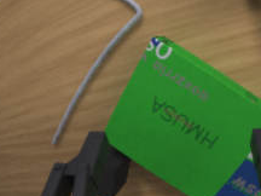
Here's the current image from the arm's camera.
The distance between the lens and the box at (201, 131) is 19.3 centimetres.
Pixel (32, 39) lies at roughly 27.5 centimetres from the camera.
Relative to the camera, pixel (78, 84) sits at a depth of 26.3 centimetres.
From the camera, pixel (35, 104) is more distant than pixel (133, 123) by 8.0 centimetres.
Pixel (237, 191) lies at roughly 19.3 centimetres from the camera.
